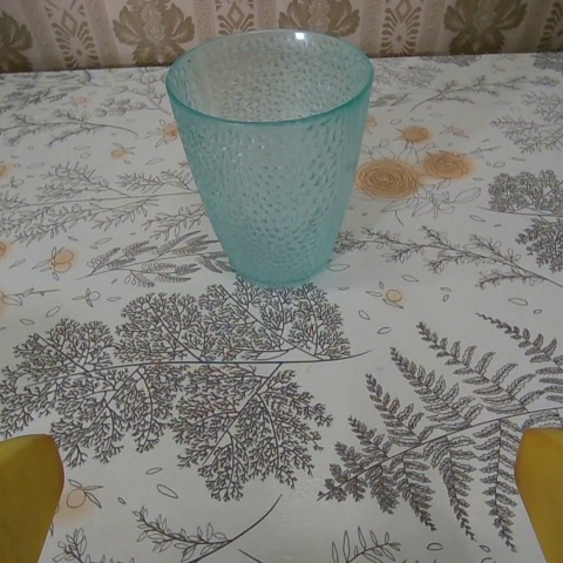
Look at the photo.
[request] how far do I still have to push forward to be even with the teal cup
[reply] 9.1 cm
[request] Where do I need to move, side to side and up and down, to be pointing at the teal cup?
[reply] Left by 0.5 cm, up by 4.5 cm
